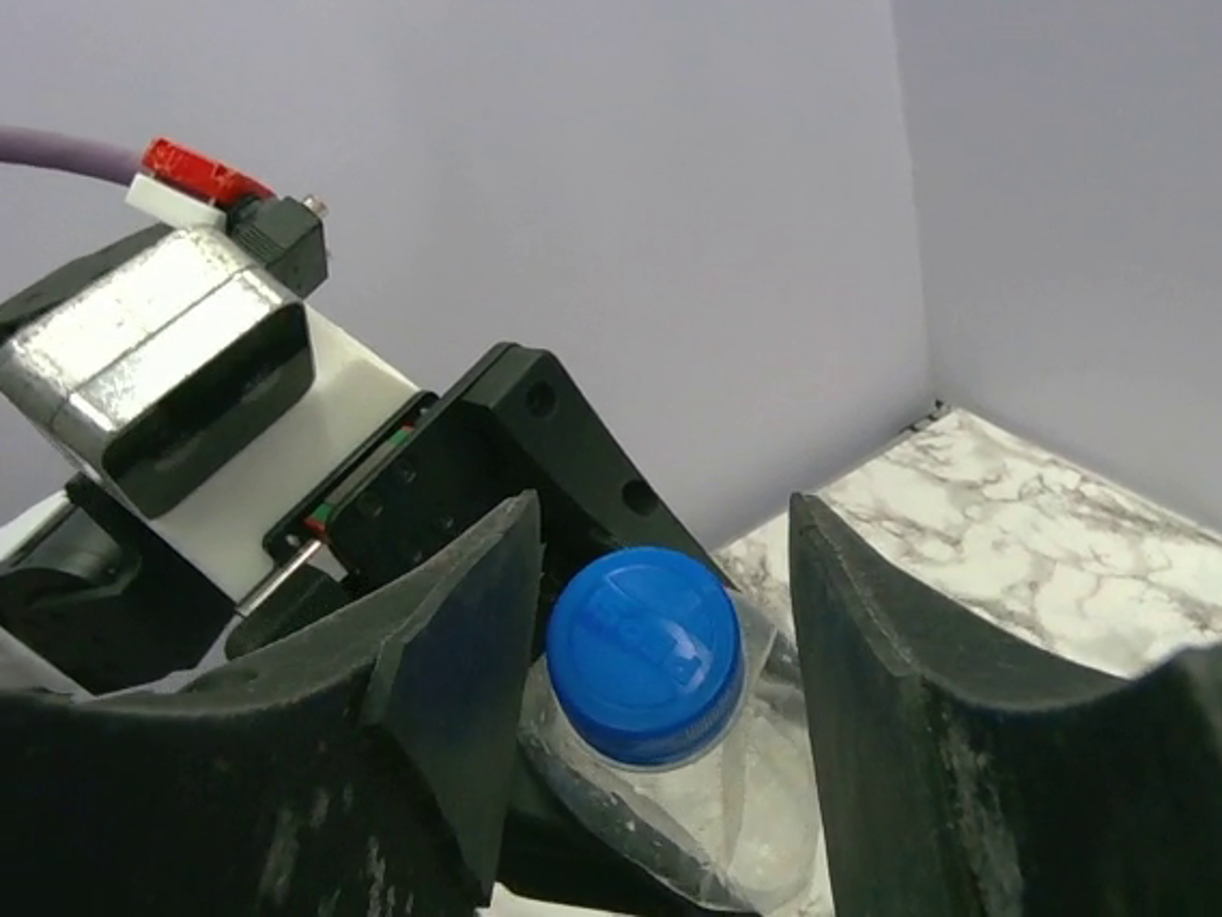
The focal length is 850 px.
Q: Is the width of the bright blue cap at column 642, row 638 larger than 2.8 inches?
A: No.
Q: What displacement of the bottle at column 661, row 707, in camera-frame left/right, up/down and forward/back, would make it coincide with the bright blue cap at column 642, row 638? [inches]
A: 0.1 inches left, 0.3 inches up, 0.2 inches forward.
